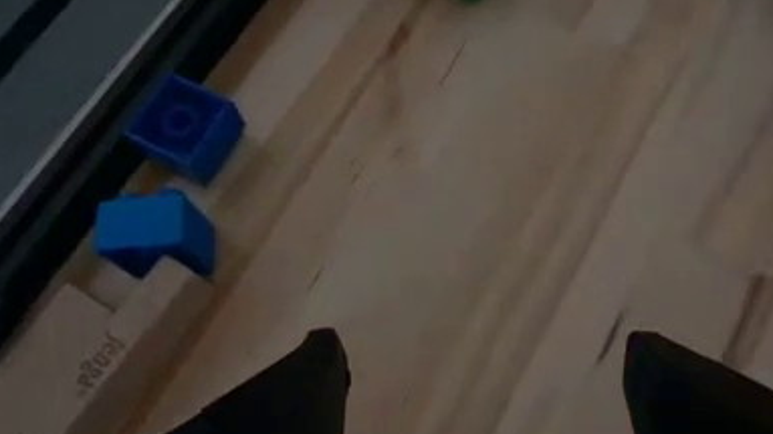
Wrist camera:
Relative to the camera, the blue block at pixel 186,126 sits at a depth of 262 mm.
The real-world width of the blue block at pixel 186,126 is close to 36 mm.
